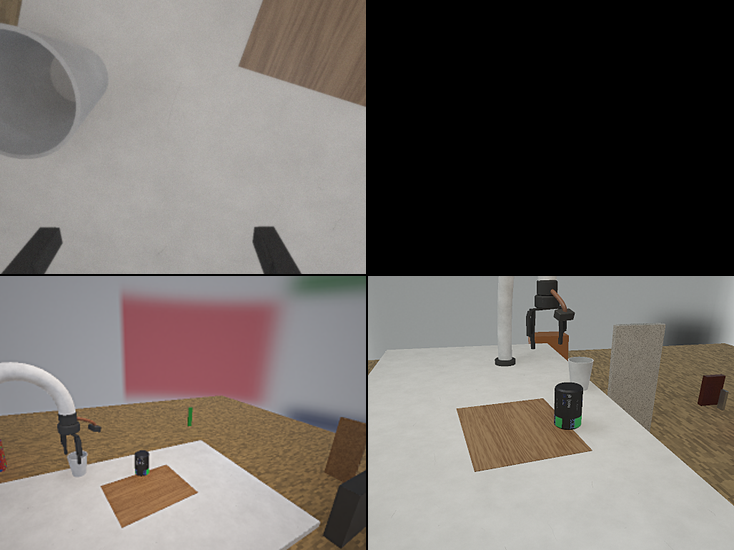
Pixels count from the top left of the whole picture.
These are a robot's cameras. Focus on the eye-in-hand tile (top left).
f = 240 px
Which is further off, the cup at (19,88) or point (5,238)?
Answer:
Point (5,238) is further.
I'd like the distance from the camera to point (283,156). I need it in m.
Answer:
Looks like 0.277 meters.
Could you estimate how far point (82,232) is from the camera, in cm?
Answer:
Somewhere near 32.1 centimeters.
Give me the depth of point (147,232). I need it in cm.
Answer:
Estimated at 32.0 centimeters.
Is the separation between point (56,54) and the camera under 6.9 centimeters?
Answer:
No.
